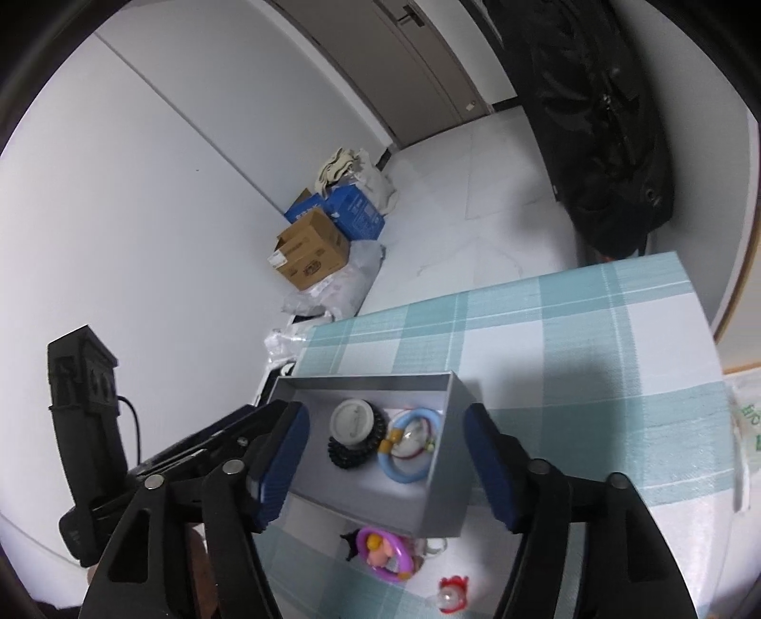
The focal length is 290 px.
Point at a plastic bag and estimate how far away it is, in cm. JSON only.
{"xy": [342, 293], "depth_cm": 106.9}
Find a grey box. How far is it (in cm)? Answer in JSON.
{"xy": [429, 508], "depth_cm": 12.8}
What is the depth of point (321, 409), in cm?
29.7
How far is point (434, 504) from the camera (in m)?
0.13
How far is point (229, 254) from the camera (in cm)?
102.6
